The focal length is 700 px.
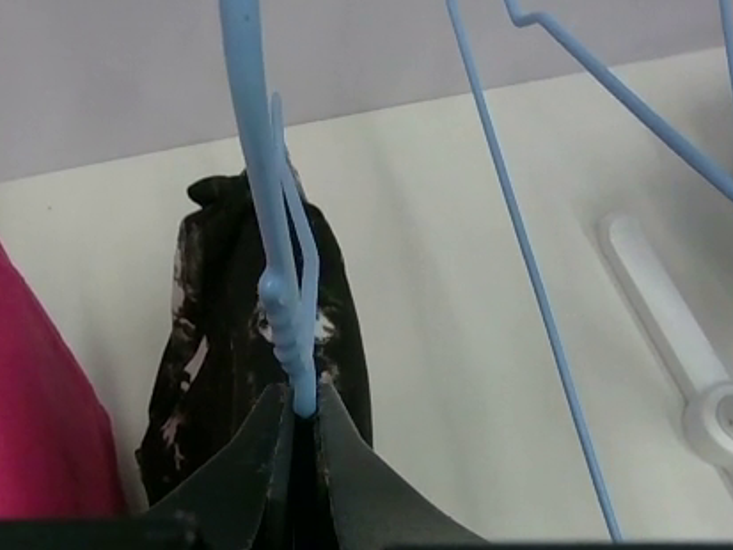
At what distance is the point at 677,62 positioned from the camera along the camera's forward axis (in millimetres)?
730

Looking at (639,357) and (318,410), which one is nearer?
(318,410)

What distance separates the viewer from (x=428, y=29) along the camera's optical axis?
59.4 cm

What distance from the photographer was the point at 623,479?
517 millimetres

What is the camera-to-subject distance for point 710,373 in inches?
21.35

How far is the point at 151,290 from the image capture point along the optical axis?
0.546 meters

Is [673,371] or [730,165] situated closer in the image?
[673,371]

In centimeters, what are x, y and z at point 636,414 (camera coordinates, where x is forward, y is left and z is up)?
(54.3, -20.4, -10.7)

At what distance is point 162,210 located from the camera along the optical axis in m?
0.582

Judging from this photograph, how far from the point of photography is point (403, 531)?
33 mm

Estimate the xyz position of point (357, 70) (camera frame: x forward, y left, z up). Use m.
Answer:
(0.608, 0.009, 0.175)

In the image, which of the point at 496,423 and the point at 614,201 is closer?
the point at 496,423

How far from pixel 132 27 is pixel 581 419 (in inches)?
17.19

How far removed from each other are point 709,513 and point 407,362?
23.9cm

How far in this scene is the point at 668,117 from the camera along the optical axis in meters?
0.693

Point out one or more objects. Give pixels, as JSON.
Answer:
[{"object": "blue hanger", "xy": [252, 82]}]

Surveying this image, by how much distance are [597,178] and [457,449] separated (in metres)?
0.290

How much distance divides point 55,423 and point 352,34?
40.0 cm
